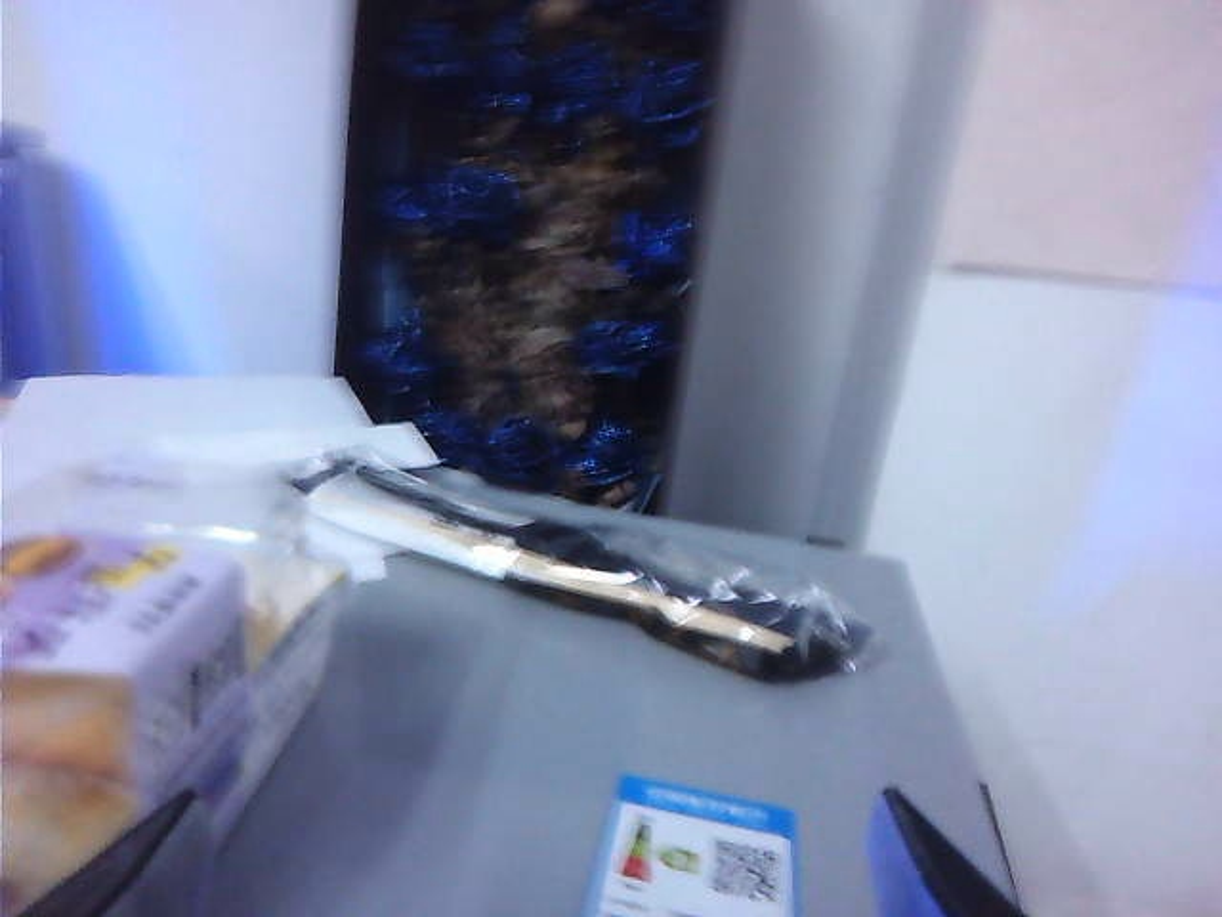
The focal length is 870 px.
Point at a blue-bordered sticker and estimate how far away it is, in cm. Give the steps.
Location: (697, 853)
Opposite edges: (602, 846), (795, 846)
Apparent size = 795 - 602 = 193 px
True size ≈ 4.7 cm
Depth = focal length · true size / apparent size = 870 · 4.7 / 193 = 21.2 cm
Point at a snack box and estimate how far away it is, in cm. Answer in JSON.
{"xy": [134, 667], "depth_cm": 14.6}
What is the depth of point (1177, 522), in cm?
45.3
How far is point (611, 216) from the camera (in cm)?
53.2
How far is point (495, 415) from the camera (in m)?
0.530
